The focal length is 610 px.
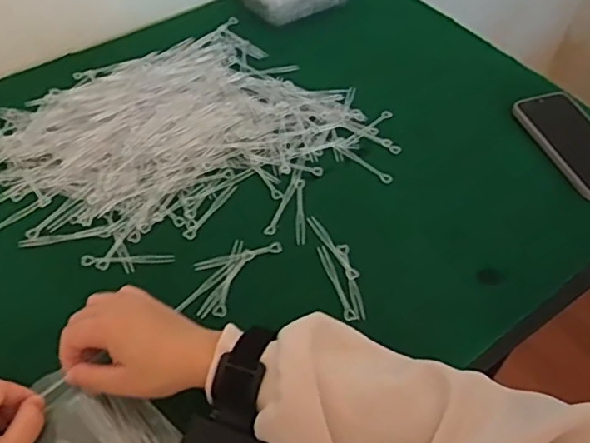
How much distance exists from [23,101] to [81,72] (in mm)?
78

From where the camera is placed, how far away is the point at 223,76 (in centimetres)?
73.2

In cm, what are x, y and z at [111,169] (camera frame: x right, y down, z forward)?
(-19.3, -5.4, 64.1)

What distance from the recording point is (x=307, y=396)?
1.376ft

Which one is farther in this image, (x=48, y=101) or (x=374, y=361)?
(x=48, y=101)

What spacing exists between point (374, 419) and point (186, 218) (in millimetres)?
286

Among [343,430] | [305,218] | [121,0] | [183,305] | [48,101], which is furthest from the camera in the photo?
[121,0]

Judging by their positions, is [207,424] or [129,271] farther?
[129,271]

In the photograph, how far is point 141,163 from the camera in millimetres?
645

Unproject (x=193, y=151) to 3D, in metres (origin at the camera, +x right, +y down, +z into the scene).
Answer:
(-0.109, -0.074, 0.659)

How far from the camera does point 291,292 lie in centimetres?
56.8

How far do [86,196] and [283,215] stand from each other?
201 millimetres

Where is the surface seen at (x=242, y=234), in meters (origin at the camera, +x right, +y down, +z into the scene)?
(-0.052, 0.013, 0.606)

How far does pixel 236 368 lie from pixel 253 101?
0.372 meters

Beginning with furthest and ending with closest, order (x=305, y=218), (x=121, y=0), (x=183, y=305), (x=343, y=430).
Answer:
(x=121, y=0), (x=305, y=218), (x=183, y=305), (x=343, y=430)

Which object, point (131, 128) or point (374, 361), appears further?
point (131, 128)

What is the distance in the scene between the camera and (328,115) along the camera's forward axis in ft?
2.374

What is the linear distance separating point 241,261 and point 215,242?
1.36 inches

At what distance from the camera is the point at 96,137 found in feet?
2.154

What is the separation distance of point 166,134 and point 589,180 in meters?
0.456

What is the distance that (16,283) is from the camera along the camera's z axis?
55.4 cm

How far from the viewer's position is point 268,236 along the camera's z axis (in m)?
0.608

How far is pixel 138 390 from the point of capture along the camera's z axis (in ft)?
1.454
